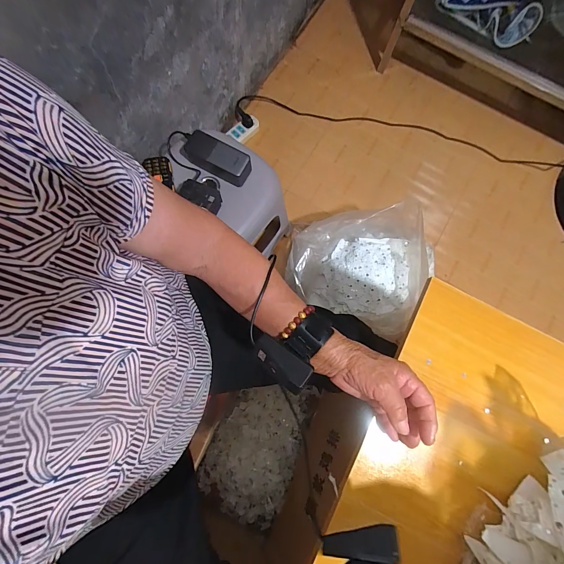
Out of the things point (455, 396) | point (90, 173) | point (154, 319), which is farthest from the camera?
point (455, 396)

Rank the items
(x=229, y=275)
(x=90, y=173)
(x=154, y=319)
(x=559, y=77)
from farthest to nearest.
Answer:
(x=559, y=77)
(x=229, y=275)
(x=154, y=319)
(x=90, y=173)

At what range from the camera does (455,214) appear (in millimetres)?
960

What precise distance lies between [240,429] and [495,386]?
0.579 m

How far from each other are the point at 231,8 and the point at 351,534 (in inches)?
37.90

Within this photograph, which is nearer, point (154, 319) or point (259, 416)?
point (154, 319)

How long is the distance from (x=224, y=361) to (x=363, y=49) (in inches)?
42.45

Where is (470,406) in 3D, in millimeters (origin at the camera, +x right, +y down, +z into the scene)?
(239, 159, 386)

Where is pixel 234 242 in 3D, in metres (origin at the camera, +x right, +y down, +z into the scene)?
(-0.057, -0.047, 0.359)

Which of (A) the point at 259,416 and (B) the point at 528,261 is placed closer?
(A) the point at 259,416

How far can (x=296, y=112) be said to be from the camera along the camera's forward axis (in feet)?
3.227

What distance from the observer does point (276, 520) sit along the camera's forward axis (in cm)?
73.4

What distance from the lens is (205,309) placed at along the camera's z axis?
0.458 metres

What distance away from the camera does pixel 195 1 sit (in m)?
0.592

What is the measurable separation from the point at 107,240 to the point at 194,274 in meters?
0.138

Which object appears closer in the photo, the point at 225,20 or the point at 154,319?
the point at 154,319

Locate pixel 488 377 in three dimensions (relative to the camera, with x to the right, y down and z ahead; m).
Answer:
(0.268, 0.123, 0.392)

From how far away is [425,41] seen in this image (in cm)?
90.5

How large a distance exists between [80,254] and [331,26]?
44.52 inches

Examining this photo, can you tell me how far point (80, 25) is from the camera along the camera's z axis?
0.453 metres

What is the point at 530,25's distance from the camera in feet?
2.498

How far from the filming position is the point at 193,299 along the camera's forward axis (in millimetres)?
455

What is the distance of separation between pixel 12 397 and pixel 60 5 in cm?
52.3
